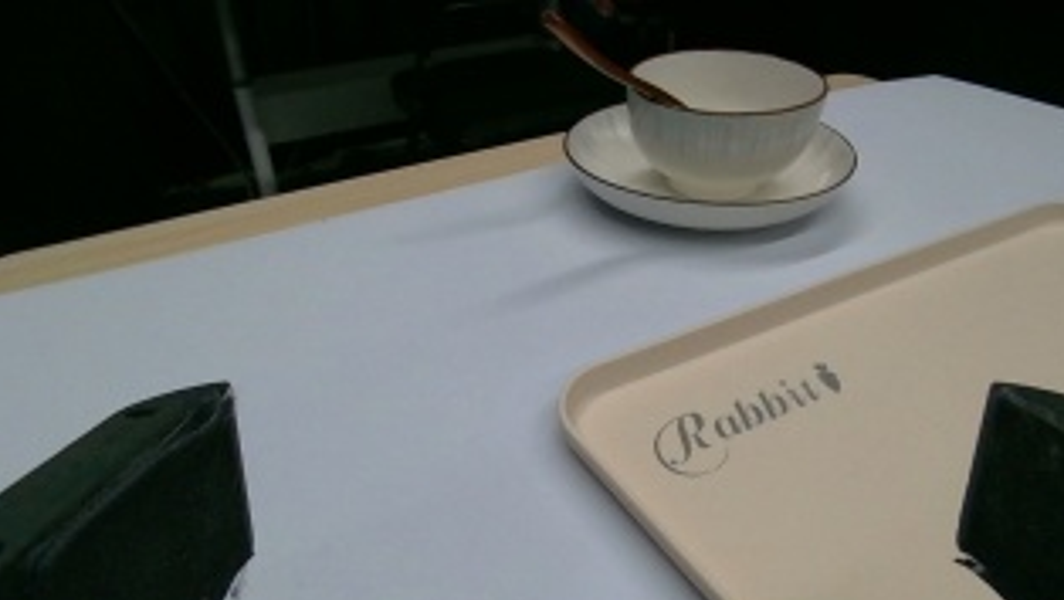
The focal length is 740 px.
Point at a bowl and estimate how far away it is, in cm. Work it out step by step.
Location: (720, 144)
Edges: (631, 125), (818, 125)
Span in the image = 818 - 631 = 187 px
Physical span: about 10.5 cm
Distance = focal length * physical span / span in the image = 740 * 10.5 / 187 = 41.6 cm
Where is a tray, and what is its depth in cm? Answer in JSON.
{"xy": [774, 432], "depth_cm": 30.0}
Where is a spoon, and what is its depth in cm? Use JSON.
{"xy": [591, 55], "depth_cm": 37.2}
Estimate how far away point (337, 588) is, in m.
0.243
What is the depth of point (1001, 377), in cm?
32.8
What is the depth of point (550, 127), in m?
1.275
